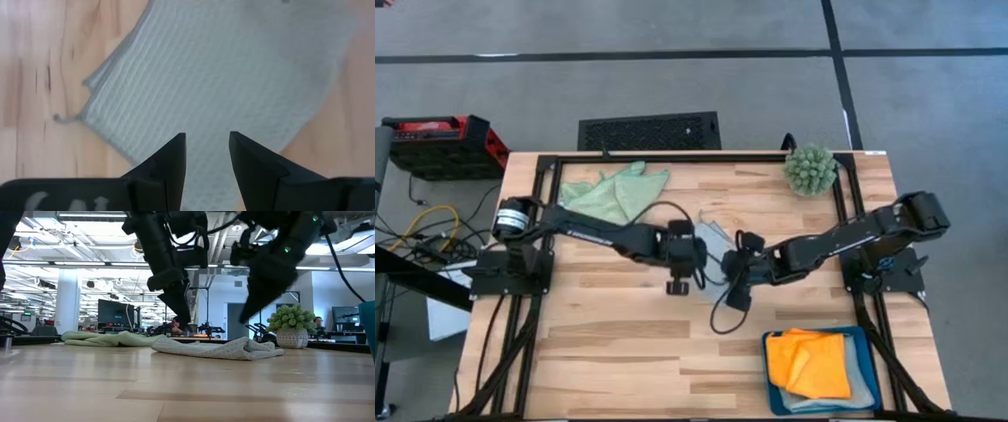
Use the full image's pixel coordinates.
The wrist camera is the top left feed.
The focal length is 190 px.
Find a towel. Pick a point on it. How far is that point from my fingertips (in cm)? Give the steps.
Where the fingertips would meet: pixel (207, 140), depth: about 11.0 cm
Towel: pixel (234, 64), depth: about 17.1 cm
Forward = object depth - fingertip depth = 17.1 - 11.0 = 6.1 cm
Right of the fingertips: about 3.1 cm
Down from the fingertips: about -5.7 cm
Distance = sqrt(forward^2 + right^2 + down^2) = sqrt(6.1^2 + 3.1^2 + (-5.7)^2) = 8.9 cm
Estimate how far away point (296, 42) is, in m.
0.158
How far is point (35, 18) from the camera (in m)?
0.239
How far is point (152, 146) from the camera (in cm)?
18.5
